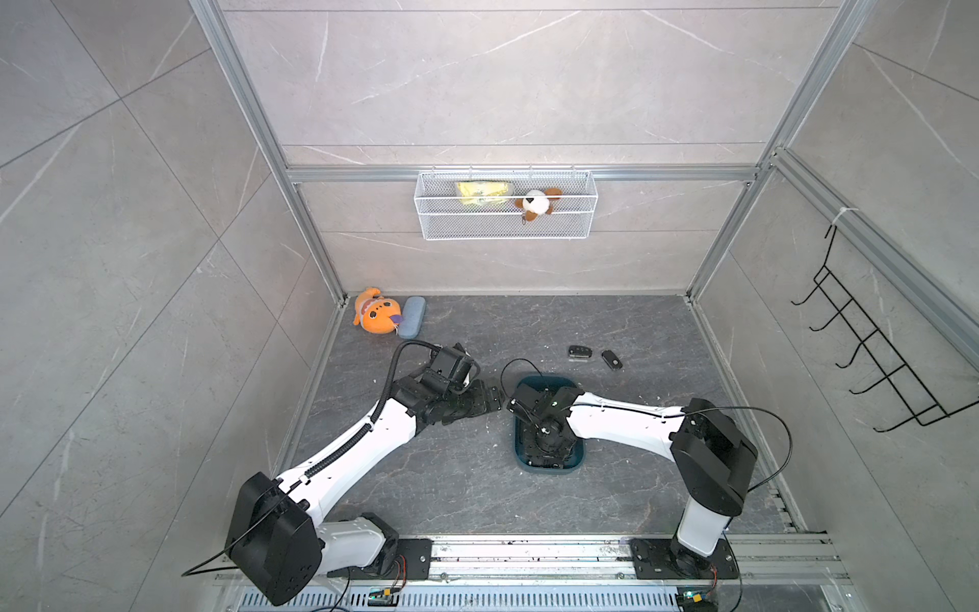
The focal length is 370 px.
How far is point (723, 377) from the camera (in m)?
1.072
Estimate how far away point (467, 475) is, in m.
0.861
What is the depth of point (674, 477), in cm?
85.9
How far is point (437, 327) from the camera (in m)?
1.148
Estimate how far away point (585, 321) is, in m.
1.162
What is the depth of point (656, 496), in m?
0.832
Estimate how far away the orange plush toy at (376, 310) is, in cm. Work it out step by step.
True size ≈ 12.7 cm
Opposite edges: (355, 306), (396, 314)
Size in the image = √((396 - 355)² + (314 - 306)²) = 42 px
Depth = focal length · true size / size in the image = 370 · 12.7 / 42 = 111.9 cm
